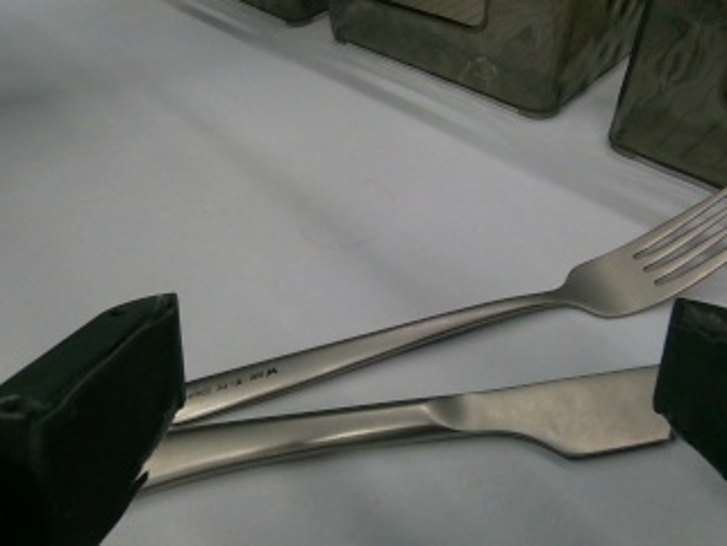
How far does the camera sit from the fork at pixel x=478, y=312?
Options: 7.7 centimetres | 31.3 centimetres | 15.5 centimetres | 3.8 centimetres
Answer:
15.5 centimetres
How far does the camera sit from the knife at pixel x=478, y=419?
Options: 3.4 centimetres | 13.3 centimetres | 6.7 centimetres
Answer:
13.3 centimetres
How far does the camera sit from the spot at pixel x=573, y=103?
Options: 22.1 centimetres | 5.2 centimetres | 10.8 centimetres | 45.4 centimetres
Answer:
22.1 centimetres
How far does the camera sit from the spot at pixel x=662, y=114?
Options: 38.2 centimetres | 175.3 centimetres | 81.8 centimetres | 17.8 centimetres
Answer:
17.8 centimetres
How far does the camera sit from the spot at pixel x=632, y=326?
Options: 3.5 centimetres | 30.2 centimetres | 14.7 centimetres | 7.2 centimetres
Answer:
14.7 centimetres
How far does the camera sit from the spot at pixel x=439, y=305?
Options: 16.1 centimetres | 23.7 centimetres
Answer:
16.1 centimetres
